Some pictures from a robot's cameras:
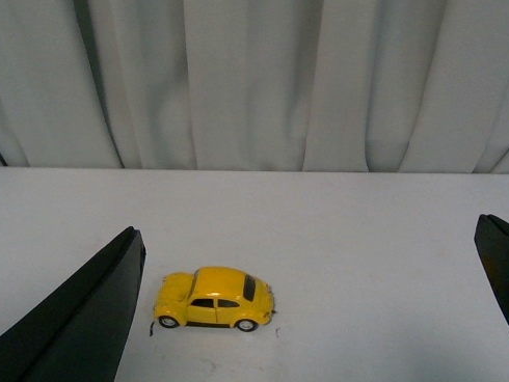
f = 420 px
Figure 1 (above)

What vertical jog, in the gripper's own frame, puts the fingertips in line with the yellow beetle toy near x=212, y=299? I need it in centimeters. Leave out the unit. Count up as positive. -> -22.5
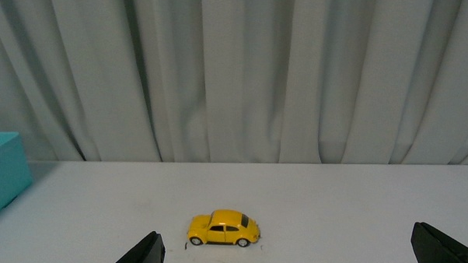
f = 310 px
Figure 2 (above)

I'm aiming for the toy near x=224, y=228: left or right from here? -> left
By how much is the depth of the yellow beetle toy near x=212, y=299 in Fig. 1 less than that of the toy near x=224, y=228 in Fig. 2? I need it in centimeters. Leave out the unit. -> 6.9
